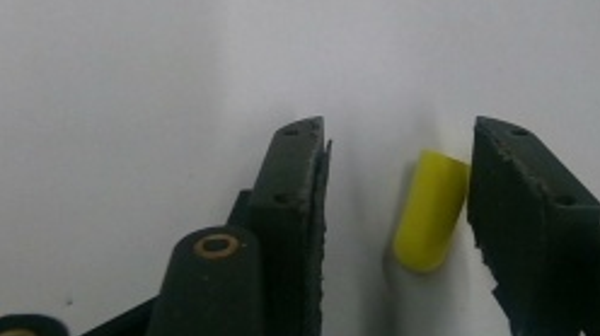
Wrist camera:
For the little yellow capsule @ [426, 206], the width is 11 mm.
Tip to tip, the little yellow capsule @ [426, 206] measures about 26 mm.
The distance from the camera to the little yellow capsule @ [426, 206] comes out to 114 mm.
